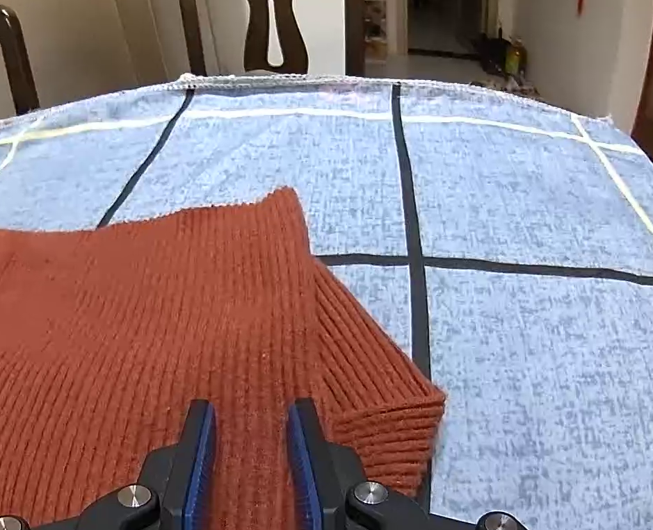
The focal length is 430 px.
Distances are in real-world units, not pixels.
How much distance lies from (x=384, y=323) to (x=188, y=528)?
11.0cm

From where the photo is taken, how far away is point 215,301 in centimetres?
15.9

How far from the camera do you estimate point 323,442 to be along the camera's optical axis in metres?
0.096

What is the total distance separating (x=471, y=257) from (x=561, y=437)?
0.296ft

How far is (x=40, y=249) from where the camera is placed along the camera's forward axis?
19.1cm

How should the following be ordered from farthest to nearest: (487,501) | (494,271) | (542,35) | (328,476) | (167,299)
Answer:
(542,35)
(494,271)
(167,299)
(487,501)
(328,476)

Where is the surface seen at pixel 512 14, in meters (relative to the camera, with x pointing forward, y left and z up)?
(2.603, -1.473, 1.884)

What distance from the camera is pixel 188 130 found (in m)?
0.284

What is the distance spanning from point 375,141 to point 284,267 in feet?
0.448

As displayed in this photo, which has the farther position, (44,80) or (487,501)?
(44,80)

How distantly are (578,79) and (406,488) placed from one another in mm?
2517

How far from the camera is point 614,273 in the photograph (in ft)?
0.594

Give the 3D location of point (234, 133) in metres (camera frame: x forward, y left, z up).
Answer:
(0.279, 0.060, 0.091)

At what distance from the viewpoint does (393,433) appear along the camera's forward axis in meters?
0.117

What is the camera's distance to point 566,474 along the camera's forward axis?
0.373ft

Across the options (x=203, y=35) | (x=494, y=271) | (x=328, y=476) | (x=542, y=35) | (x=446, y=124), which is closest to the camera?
(x=328, y=476)

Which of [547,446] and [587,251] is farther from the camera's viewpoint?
[587,251]

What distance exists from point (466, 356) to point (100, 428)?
0.129m

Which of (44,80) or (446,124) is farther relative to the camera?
(44,80)

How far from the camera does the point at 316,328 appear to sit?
5.86 inches

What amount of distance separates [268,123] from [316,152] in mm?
53

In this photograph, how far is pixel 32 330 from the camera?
0.480 ft

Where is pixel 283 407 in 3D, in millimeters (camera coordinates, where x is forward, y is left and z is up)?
(125, 12, -43)
